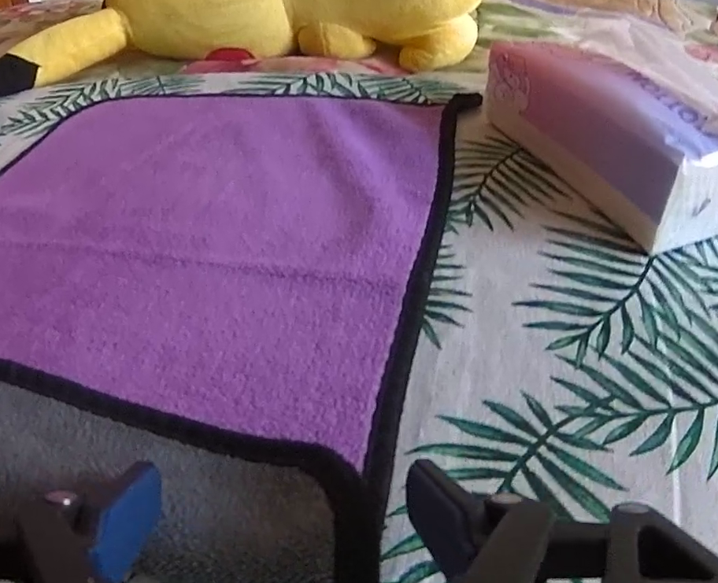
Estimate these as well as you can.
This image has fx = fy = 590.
Is the surface at x=294, y=559 more in the foreground than the surface at x=357, y=395? (Y/N)

Y.

Estimate the distance from the camera to the surface at x=166, y=287. Answer in millimeters. A rough figure will do.

235 mm.

Between the surface at x=65, y=72 and the surface at x=709, y=256, which is further from where the shot was taken?

The surface at x=65, y=72.

